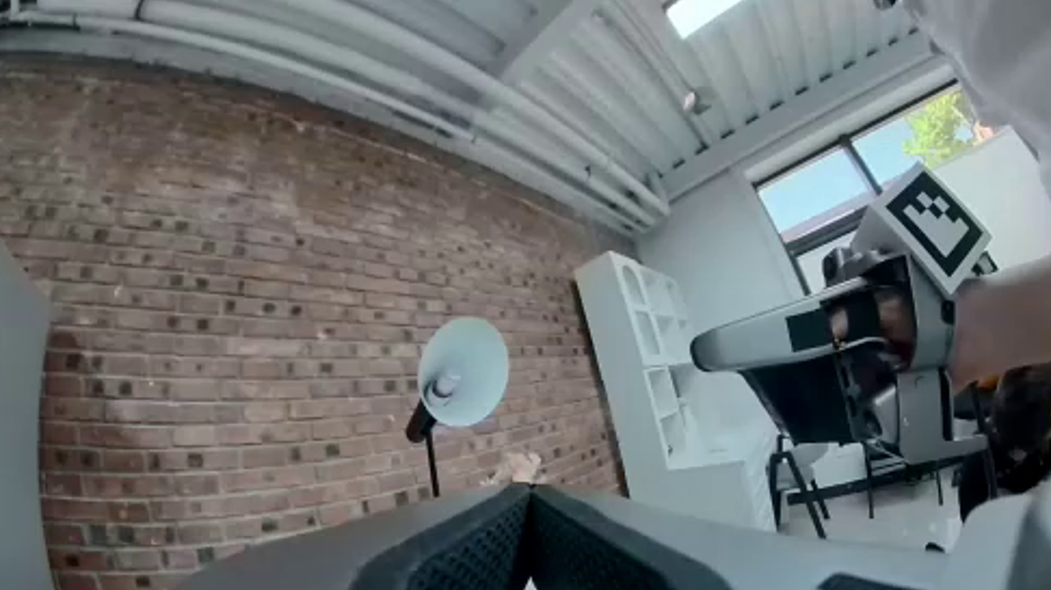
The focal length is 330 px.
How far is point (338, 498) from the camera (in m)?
0.78
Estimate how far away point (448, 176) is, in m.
1.54
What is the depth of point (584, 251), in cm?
222.7
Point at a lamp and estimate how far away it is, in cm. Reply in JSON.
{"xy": [461, 377], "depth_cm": 49.8}
